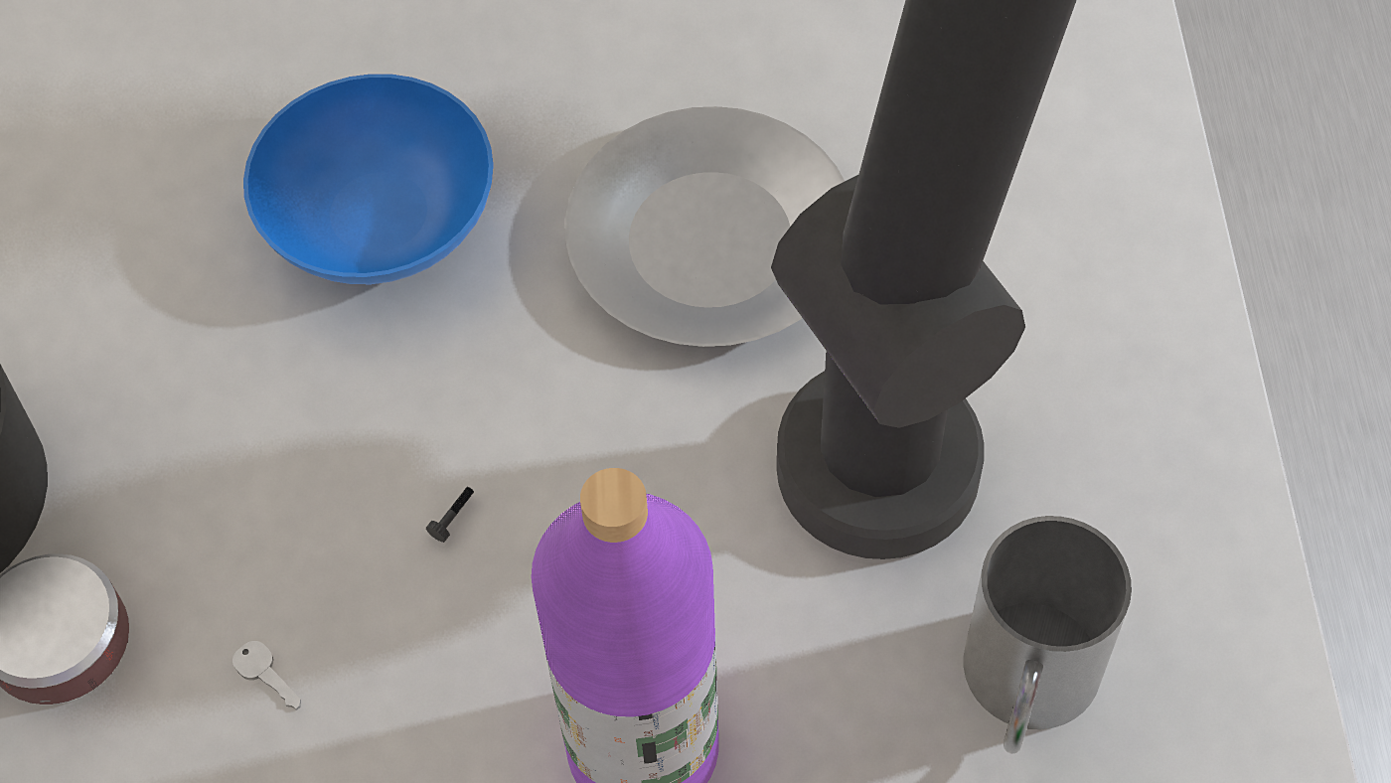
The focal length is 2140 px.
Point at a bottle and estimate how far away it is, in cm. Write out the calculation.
Position in the image: (630, 635)
Endpoints: (540, 629), (714, 623)
Size in the image = √((714 − 540)² + (629 − 623)²) = 174 px
Actual size ≈ 8.5 cm
Depth = focal length × actual size / size in the image = 2140 × 8.5 / 174 = 104.5 cm
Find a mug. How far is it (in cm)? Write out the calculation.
Position in the image: (1050, 605)
Endpoints: (973, 611), (1108, 660)
Size in the image = √((1108 − 973)² + (660 − 611)²) = 144 px
Actual size ≈ 7.8 cm
Depth = focal length × actual size / size in the image = 2140 × 7.8 / 144 = 115.9 cm
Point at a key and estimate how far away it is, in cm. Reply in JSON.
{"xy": [262, 670], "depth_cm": 126.1}
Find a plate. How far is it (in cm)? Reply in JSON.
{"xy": [695, 223], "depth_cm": 141.4}
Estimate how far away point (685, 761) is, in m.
1.161
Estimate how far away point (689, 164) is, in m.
1.435
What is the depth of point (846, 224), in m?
1.114
